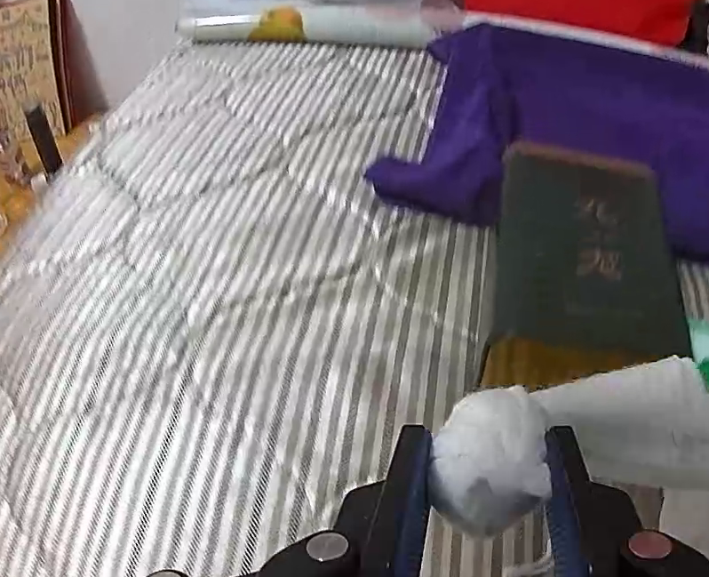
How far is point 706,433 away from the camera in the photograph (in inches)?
4.74

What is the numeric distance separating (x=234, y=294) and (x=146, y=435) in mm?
85

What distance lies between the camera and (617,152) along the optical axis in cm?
34.1

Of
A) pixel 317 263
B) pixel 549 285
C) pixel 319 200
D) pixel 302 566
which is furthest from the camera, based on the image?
pixel 319 200

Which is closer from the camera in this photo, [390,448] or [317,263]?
[390,448]

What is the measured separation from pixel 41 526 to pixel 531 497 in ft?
0.699

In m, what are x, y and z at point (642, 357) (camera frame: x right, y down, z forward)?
(0.098, 0.024, 0.169)

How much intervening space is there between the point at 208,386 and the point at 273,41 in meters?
0.340

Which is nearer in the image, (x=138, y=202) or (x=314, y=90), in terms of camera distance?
(x=138, y=202)

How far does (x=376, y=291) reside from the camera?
275 millimetres

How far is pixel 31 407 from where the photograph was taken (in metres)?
0.238

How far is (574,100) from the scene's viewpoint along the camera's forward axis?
1.252 feet

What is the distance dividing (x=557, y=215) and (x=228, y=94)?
296mm

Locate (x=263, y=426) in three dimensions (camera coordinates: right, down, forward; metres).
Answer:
(-0.041, 0.058, 0.229)

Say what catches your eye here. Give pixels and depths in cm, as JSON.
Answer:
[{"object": "white cloth", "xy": [609, 424], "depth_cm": 12.2}, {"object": "striped bed", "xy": [183, 327], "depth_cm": 26.5}, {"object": "dark green box", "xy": [577, 265], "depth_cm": 19.5}, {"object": "purple towel", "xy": [672, 149], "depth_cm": 34.6}]

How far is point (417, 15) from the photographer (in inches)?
16.55

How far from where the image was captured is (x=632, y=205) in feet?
0.716

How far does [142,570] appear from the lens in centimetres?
18.9
